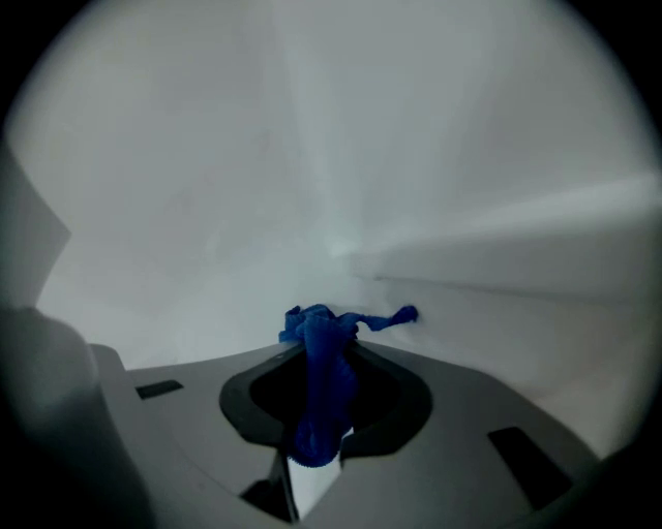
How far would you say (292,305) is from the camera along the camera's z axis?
0.139m

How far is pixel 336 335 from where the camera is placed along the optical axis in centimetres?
9.1

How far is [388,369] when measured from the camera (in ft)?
0.200

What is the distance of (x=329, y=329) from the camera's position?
9.2 centimetres

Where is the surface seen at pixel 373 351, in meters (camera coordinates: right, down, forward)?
(0.023, 0.050, 0.078)

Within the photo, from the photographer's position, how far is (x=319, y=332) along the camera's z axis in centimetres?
9.0

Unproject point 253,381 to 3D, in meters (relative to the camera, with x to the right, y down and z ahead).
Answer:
(-0.032, 0.049, 0.051)

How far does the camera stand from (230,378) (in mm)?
50

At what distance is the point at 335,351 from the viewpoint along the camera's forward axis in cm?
8.6

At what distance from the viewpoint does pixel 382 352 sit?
0.076 m

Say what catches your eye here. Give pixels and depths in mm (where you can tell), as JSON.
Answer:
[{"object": "white inner wall", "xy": [310, 154]}, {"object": "blue cloth", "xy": [324, 376], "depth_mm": 81}]
